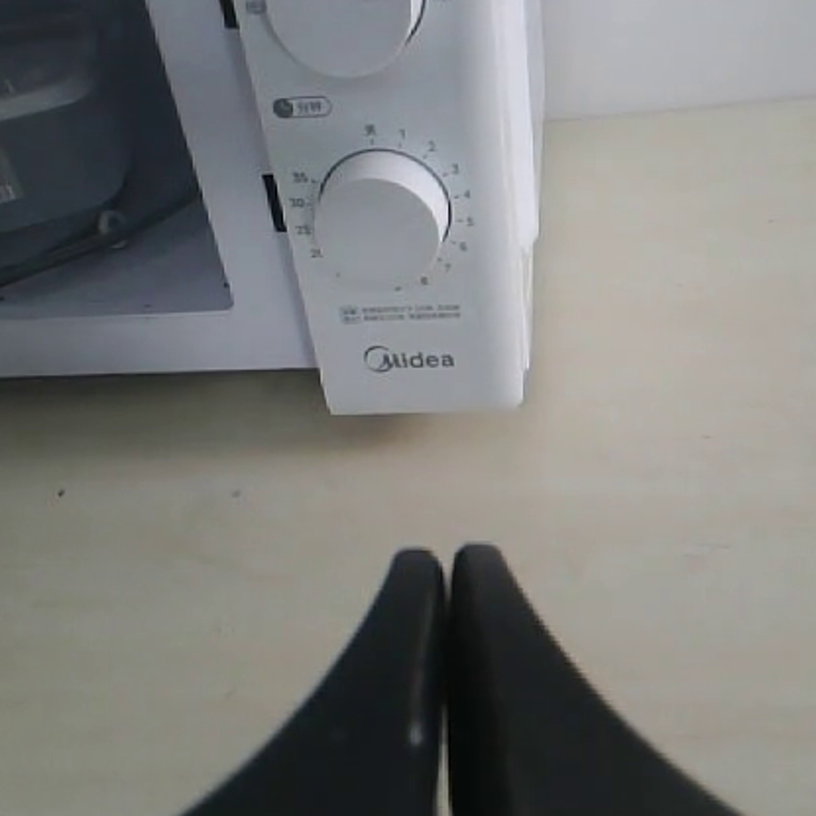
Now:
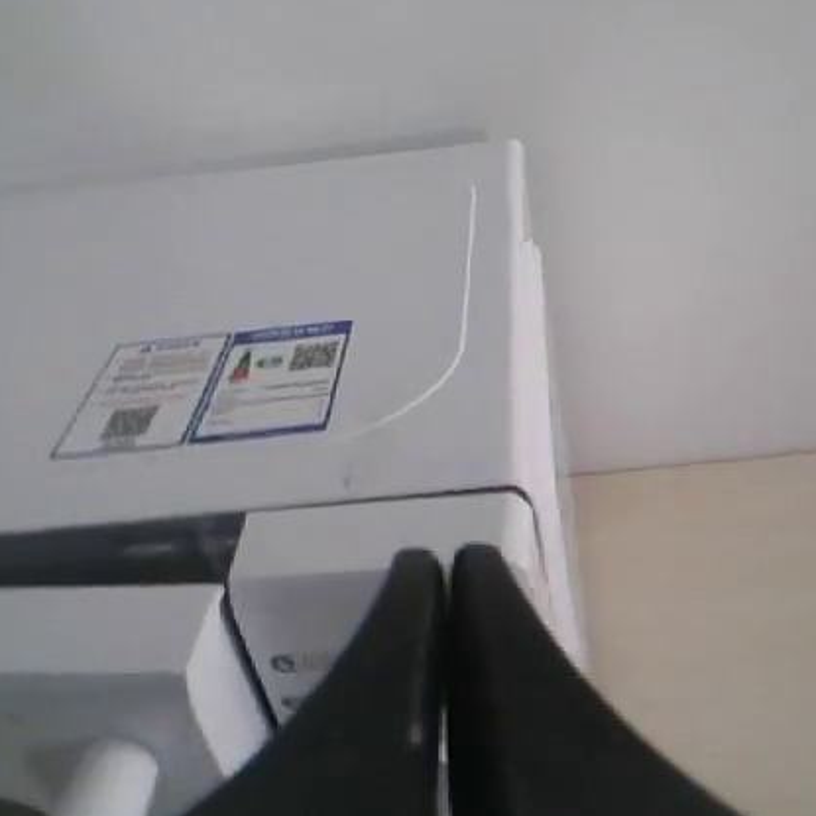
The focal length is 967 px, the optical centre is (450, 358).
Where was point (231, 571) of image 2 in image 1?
out of view
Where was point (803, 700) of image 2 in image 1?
[753, 244]
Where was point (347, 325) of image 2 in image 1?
out of view
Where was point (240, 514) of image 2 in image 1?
out of view
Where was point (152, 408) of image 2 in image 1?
out of view
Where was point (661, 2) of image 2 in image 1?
out of view
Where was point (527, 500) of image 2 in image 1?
out of view
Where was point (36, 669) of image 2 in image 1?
out of view
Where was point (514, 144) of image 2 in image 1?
out of view
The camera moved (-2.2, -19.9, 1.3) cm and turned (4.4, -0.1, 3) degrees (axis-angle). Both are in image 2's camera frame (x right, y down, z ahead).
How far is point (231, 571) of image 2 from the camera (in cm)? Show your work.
Match in image 1: out of view, so can't triangulate
Depth by eye ~ 25.5 cm
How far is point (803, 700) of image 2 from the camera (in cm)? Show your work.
Match in image 1: (753, 244)
Lens distortion: small
Without the rotation = (753, 244) rotated by (-4.4, 0.1, -3) degrees = (748, 303)
Parallax in y = 303 - 700 = -397 px
Pixels from centre = 303 - 358 = -55 px
Depth = (focal length * move down - pixels from centre * move ahead) / parallax = (967 * (-19.9) - (-55) * 1.3) / (-397) = (-19243.3 - (-71.5)) / (-397) = -19171.8 / (-397) = 48.3 cm
